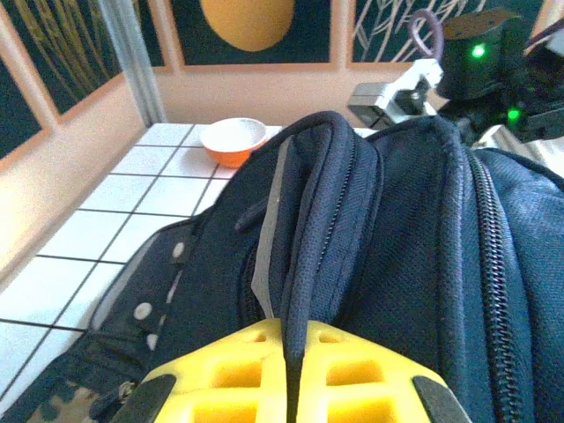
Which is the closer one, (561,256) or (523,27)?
(561,256)

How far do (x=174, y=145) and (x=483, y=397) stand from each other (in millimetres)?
692

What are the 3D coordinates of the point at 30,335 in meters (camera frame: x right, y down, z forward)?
(-0.286, 0.139, 0.394)

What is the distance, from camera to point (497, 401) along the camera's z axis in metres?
0.086

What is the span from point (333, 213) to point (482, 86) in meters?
0.296

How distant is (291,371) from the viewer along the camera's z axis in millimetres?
73

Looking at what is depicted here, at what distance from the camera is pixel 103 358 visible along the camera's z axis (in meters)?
0.309

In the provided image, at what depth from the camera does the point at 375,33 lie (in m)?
0.645

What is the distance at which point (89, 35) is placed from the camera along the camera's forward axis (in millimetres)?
626

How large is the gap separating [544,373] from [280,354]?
0.243 ft

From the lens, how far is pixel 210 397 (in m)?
0.059

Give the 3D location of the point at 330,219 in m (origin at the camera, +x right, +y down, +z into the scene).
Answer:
(0.015, 0.002, 0.104)

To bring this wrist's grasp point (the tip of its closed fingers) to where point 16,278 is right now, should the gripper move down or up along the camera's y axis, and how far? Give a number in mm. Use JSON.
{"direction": "down", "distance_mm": 52}

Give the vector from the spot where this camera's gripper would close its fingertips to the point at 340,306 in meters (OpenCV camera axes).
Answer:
(0.017, -0.006, 0.011)

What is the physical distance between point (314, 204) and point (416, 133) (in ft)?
0.224

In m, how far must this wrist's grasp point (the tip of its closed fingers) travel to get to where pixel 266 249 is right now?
0.032

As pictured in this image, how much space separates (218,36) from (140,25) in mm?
163

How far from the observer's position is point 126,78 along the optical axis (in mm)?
738

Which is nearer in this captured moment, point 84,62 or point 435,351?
point 435,351

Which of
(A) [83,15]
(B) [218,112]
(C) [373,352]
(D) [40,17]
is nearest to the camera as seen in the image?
(C) [373,352]

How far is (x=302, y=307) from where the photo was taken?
81 millimetres

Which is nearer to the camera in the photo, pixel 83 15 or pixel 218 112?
pixel 83 15

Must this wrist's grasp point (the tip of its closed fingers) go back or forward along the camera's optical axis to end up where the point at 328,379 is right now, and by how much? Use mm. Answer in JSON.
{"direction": "back", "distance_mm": 22}

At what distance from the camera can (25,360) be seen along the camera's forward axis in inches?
14.62

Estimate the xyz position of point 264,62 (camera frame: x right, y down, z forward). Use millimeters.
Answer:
(-32, -309, 710)

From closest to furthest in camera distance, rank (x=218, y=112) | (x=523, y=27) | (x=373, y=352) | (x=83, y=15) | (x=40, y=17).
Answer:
(x=373, y=352) < (x=523, y=27) < (x=40, y=17) < (x=83, y=15) < (x=218, y=112)

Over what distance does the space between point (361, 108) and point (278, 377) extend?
27.2 centimetres
